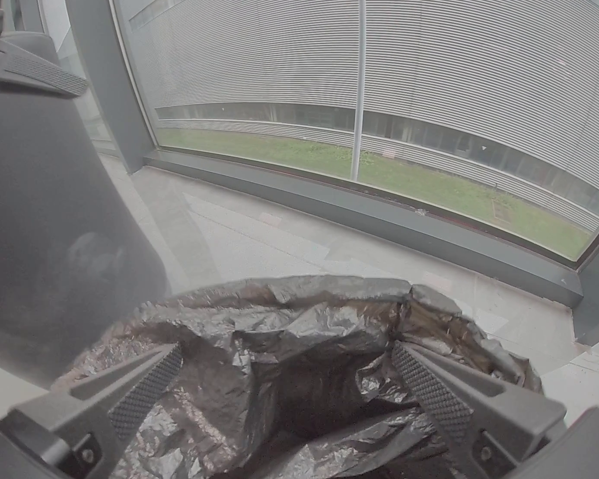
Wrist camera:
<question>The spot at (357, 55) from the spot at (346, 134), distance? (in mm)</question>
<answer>158 millimeters</answer>
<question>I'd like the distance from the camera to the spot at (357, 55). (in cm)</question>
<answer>32.5 centimeters</answer>
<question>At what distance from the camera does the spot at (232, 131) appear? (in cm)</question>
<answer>58.2 centimeters</answer>
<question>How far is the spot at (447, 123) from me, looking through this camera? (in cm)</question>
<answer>32.8 centimeters</answer>
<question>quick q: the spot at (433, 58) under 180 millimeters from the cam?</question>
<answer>No</answer>
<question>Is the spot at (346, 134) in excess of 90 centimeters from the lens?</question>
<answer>No</answer>
